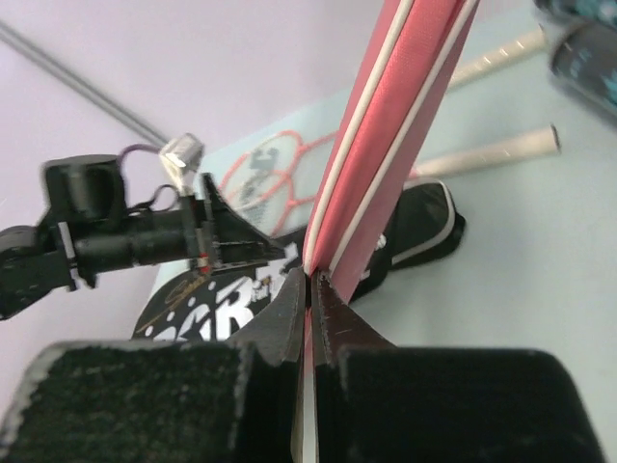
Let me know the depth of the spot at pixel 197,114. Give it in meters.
0.904 meters

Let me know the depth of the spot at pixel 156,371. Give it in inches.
1.3 inches

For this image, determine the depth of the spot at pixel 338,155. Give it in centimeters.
12.6 centimeters

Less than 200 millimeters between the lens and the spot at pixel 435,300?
no

